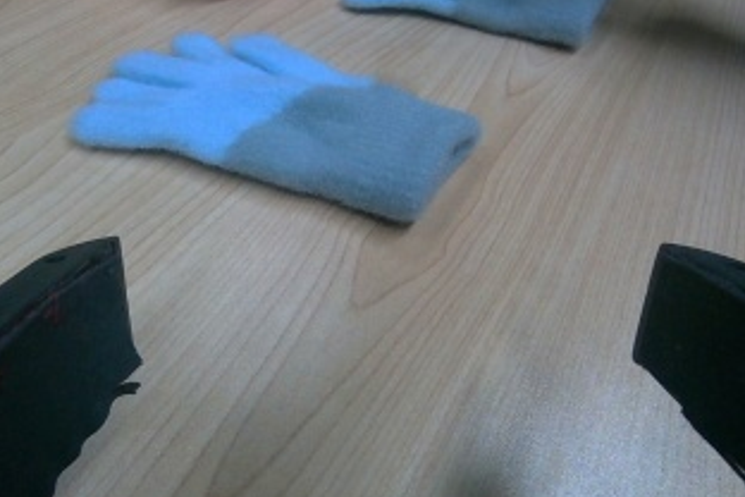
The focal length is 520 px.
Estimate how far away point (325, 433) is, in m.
0.119
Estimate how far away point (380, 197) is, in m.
0.156
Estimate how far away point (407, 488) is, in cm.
11.2
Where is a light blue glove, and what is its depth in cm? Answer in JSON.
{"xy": [533, 5], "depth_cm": 25.1}
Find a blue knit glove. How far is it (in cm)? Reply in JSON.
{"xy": [244, 106], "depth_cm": 17.7}
